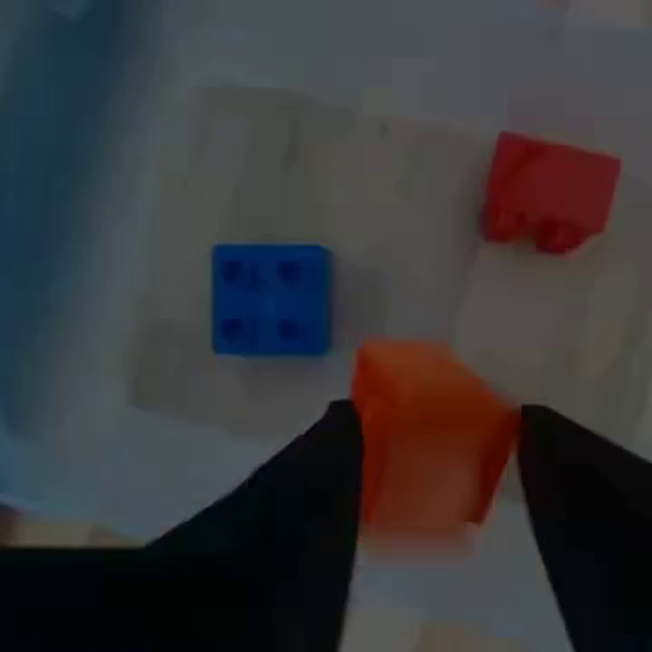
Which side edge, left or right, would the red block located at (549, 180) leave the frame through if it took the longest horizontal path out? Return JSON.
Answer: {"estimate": "left"}
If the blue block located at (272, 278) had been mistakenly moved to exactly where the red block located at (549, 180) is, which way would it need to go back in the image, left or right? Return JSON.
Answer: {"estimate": "left"}
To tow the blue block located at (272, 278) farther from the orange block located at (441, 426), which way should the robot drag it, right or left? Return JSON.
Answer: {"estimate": "left"}
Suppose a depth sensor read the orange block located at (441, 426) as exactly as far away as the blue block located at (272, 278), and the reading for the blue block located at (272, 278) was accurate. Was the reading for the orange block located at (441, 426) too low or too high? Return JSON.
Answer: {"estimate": "too high"}
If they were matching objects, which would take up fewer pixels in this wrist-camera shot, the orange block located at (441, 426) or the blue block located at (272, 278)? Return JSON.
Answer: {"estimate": "the blue block"}
